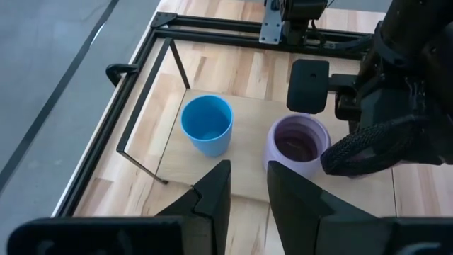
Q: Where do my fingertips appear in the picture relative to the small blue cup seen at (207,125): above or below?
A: Below.
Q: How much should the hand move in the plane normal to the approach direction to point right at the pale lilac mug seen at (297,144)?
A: 105 millimeters to the right and 99 millimeters down.
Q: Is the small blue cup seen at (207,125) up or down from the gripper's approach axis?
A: Down.
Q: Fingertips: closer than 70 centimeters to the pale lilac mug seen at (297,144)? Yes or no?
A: Yes.
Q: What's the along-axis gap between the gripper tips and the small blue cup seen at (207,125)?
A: 300 millimeters.
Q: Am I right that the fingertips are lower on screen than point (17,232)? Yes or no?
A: No.
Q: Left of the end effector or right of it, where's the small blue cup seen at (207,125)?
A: Left.
